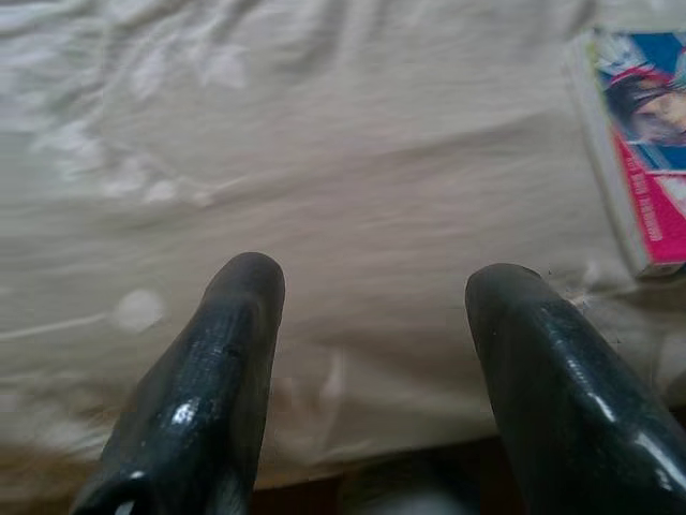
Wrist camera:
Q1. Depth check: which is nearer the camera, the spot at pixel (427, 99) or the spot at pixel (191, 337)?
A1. That would be the spot at pixel (191, 337).

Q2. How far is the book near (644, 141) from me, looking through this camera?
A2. 232 millimetres from the camera.

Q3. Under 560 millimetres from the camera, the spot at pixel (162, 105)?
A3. yes

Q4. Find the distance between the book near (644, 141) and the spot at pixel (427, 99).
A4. ~120 millimetres

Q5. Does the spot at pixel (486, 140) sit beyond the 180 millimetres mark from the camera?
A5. yes

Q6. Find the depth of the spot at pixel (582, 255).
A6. It's 223 millimetres away.

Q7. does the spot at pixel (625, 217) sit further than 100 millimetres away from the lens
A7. yes

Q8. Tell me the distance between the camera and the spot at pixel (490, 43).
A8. Close to 266 millimetres.

